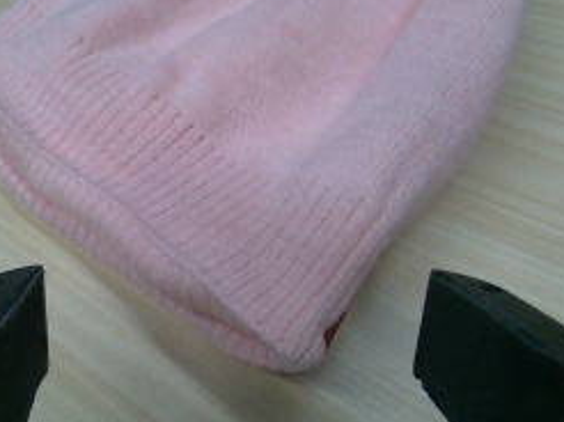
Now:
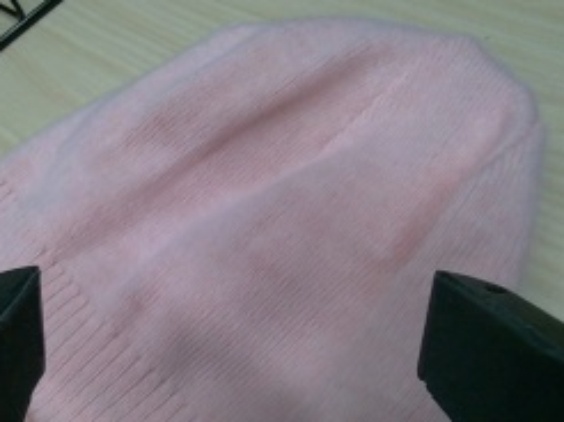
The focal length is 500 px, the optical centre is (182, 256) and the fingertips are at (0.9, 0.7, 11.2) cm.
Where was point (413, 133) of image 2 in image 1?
out of view
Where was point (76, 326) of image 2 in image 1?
[118, 93]
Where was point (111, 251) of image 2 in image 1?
[142, 46]
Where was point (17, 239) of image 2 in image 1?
[54, 35]
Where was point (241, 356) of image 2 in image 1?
[274, 115]
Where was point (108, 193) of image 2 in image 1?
out of view
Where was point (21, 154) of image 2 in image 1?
out of view
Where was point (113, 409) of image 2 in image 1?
[156, 161]
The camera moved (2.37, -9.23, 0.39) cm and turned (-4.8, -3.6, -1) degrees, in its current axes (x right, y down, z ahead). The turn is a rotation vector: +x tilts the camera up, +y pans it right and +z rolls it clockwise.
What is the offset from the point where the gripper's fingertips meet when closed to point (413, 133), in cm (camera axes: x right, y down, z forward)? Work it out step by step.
In image 1: out of view, so can't triangulate
Estimated depth ≈ 16.7 cm
Right of the camera = (x - centre x) × depth / focal length = (413 - 182) × 16.7 / 500 = 7.7 cm
Down from the camera = (y - centre y) × depth / focal length = (133 - 256) × 16.7 / 500 = -4.1 cm
From the fingertips = (right, down, depth) - fingertips = (7.7, -4.1, 16.7) - (0.9, 0.7, 11.2) = (6.8, -4.8, 5.5) cm
Between the fingers? no
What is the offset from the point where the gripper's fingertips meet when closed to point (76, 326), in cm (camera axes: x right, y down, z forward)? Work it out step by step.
In image 1: (118, 93)
Lens distortion: small
With the camera's turn undone = (118, 93) rotated by (4.8, 3.6, 1) degrees = (152, 46)
Parallax in y = 46 - 326 = -280 px
Pixels from centre = 46 - 256 = -210 px
Depth = (focal length × move down - pixels from centre × move ahead) / parallax = (500 × (-9.23) - (-210) × 0.39) / (-280) = (-4615 - (-81.9)) / (-280) = -4533.1 / (-280) = 16.2 cm
Right of the camera = (x - centre x) × depth / focal length = (76 - 182) × 16.2 / 500 = -3.4 cm
Down from the camera = (y - centre y) × depth / focal length = (326 - 256) × 16.2 / 500 = 2.3 cm
From the fingertips = (right, down, depth) - fingertips = (-3.4, 2.3, 16.2) - (0.9, 0.7, 11.2) = (-4.3, 1.6, 5.0) cm
Between the fingers? no
